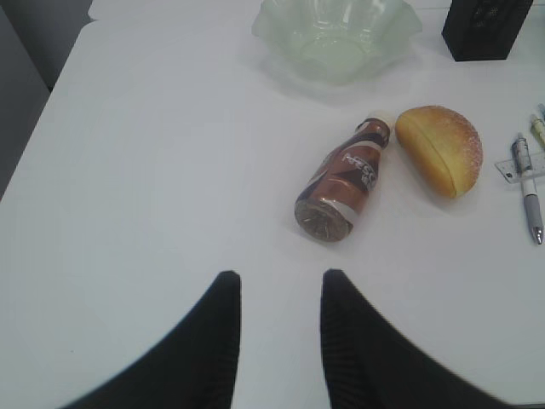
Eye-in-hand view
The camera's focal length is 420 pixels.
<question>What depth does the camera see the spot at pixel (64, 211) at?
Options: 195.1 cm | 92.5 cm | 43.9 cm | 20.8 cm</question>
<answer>43.9 cm</answer>
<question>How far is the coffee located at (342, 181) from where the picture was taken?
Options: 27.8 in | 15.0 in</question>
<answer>15.0 in</answer>
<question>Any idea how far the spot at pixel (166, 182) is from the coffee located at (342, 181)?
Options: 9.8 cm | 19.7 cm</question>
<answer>19.7 cm</answer>
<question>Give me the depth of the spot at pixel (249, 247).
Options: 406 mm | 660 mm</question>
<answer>406 mm</answer>
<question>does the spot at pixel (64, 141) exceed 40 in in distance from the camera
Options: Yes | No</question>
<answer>No</answer>
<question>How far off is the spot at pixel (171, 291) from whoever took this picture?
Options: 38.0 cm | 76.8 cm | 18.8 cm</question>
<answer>38.0 cm</answer>
